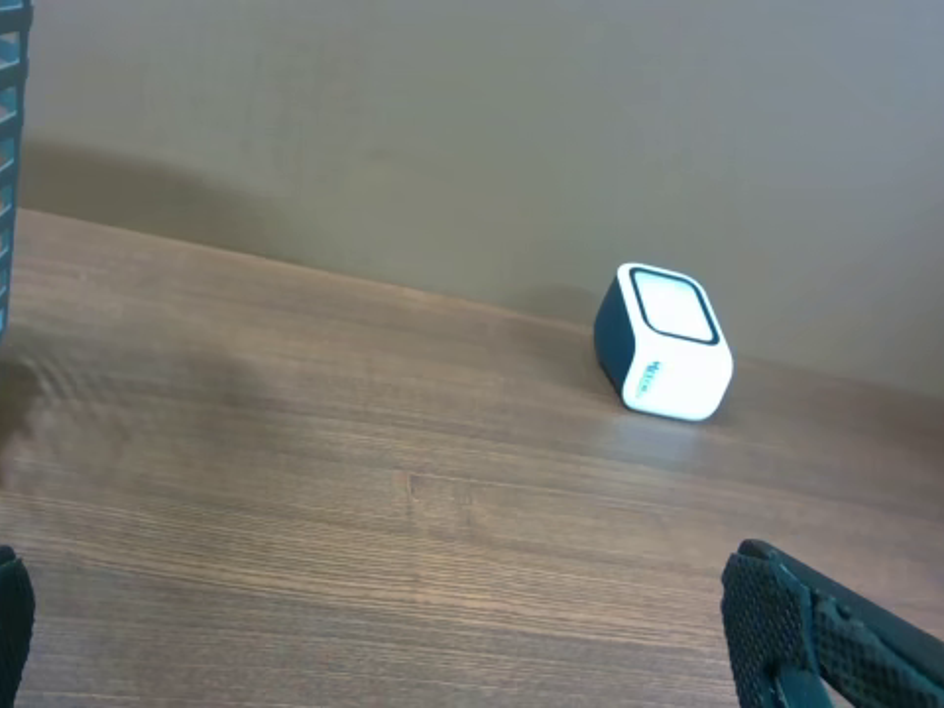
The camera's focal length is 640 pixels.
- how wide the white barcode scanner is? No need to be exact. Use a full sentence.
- Edge to edge, the white barcode scanner spans 119 mm.
